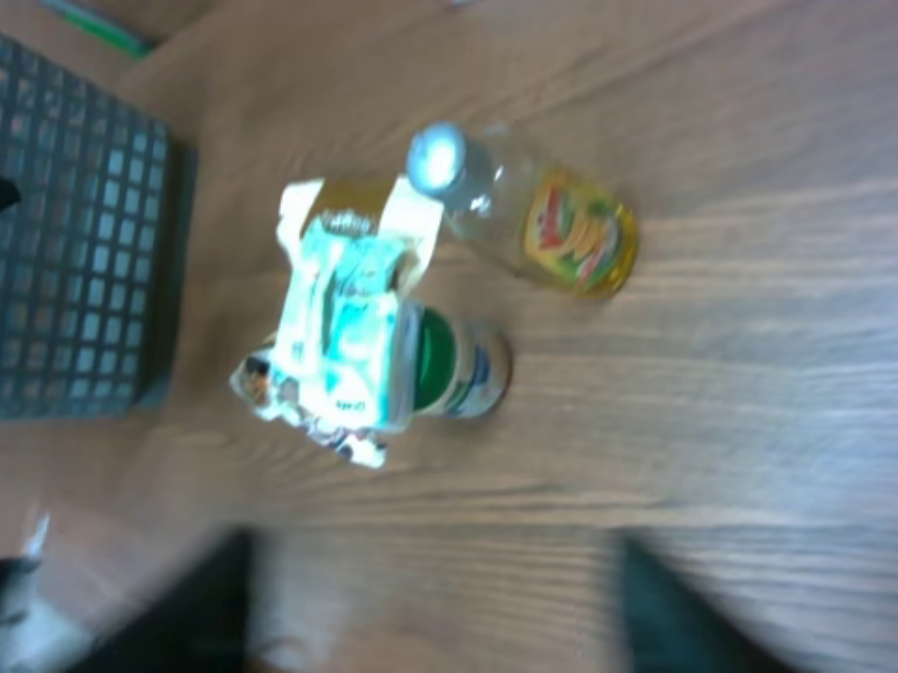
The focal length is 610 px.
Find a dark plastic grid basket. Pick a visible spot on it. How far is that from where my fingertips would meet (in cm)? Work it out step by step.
Where the fingertips would meet: at (447, 557), depth: about 9.5 cm
Dark plastic grid basket: at (28, 333), depth: about 57.5 cm
Ahead = object depth - fingertip depth = 57.5 - 9.5 = 48.0 cm
Right of the fingertips: about -40.1 cm
Down from the fingertips: about -3.5 cm
Straight-line distance = sqrt(ahead^2 + right^2 + down^2) = sqrt(48.0^2 + (-40.1)^2 + (-3.5)^2) = 62.6 cm
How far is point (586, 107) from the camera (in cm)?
39.9
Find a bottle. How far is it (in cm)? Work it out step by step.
Pixel: (535, 215)
Edges: (490, 257), (549, 161)
Size in pixels = sqrt((549 - 490)^2 + (257 - 161)^2) = 113 px
Actual size: about 5.4 cm
Depth = focal length * actual size / size in pixels = 610 * 5.4 / 113 = 29.2 cm
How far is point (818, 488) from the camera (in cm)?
28.5
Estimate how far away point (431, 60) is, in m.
0.503
